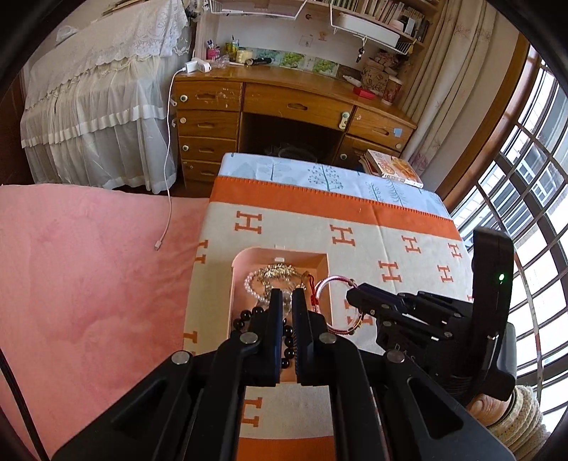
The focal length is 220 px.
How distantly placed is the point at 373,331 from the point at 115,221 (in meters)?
0.647

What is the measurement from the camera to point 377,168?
30.75 inches

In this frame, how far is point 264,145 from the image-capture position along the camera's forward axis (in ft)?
4.114

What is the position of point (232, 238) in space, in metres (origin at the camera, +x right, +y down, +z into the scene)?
(-0.083, -0.004, 0.354)

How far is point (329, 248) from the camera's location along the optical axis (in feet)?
1.240

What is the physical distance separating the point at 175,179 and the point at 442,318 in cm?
140.2

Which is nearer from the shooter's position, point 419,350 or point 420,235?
point 419,350

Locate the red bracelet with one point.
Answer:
[328,284]

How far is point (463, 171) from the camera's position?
0.691 metres

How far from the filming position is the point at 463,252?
45.2cm

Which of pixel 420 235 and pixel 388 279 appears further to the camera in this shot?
pixel 420 235

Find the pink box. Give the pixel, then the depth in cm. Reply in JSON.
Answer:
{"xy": [280, 252], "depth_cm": 30.6}

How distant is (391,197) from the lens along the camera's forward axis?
0.507 m

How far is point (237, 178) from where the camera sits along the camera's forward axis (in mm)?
436

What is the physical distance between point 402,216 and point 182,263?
52.2cm

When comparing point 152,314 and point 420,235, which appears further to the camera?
point 420,235

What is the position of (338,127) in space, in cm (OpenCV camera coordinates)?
(26.1, -53.3, 90.2)

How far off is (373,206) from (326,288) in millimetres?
271

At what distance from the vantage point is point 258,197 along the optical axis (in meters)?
0.417
